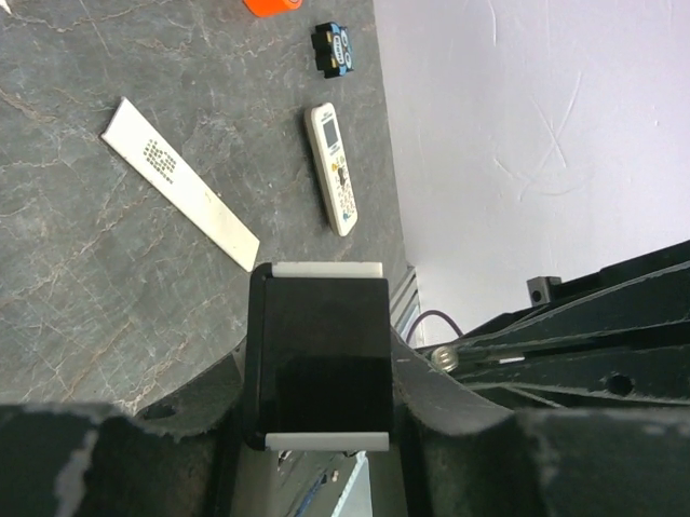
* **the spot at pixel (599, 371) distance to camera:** 18.0 cm.
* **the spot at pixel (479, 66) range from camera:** 69.9 cm.
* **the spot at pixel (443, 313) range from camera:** 85.9 cm.
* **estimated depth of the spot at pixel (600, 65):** 65.2 cm.
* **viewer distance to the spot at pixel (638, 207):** 69.4 cm.
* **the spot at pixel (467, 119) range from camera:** 72.7 cm.
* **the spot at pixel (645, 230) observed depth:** 70.0 cm.
